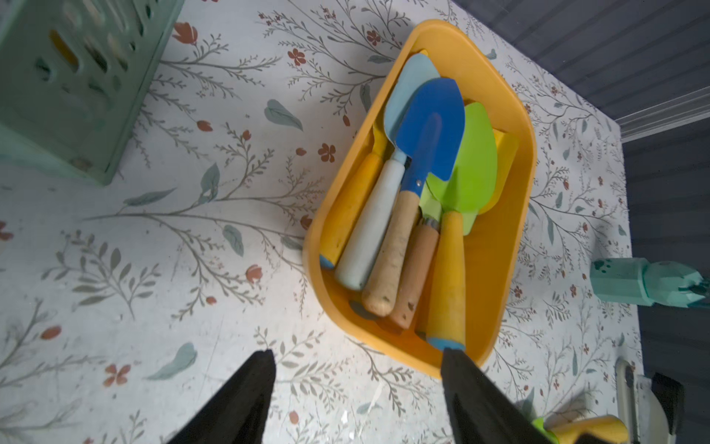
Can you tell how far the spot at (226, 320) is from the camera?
0.168 meters
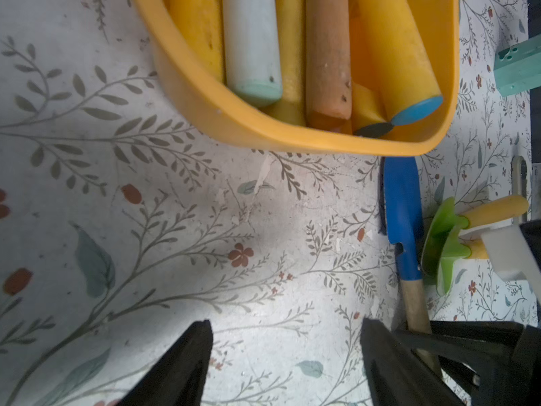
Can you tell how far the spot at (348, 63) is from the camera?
0.110 meters
